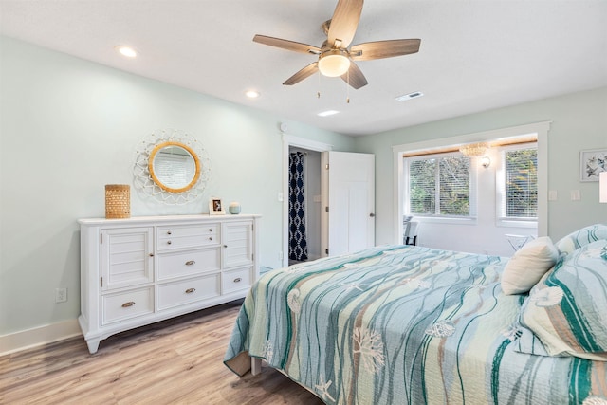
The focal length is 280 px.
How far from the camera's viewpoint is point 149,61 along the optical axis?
8.00 ft

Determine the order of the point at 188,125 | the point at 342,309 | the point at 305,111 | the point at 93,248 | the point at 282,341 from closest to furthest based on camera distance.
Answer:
the point at 342,309
the point at 282,341
the point at 93,248
the point at 188,125
the point at 305,111

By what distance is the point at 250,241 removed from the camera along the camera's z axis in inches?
121

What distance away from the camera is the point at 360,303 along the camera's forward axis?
1.35 m

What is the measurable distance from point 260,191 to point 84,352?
2.32 m

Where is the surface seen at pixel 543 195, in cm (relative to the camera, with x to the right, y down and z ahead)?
(280, -8, 329)

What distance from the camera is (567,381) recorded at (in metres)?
0.82

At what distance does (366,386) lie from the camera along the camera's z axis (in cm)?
120

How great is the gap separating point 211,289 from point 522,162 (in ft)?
18.2

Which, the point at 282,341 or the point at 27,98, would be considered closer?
the point at 282,341

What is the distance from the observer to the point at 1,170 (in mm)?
2094

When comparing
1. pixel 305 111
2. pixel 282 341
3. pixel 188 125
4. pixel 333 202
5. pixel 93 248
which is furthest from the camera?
pixel 333 202

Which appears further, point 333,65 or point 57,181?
point 57,181

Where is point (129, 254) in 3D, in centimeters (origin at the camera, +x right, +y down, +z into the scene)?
(-140, 42, 227)

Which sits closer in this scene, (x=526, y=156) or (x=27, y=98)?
(x=27, y=98)

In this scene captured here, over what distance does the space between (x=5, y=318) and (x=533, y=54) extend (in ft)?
15.0

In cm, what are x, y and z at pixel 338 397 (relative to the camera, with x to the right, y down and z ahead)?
(16, 90, 130)

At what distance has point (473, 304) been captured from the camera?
1295mm

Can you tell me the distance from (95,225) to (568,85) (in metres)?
4.56

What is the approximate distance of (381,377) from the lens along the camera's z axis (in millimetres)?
1158

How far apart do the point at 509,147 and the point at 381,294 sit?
5.17 m

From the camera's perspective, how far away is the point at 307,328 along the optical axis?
1469 millimetres

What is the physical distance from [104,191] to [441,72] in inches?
128
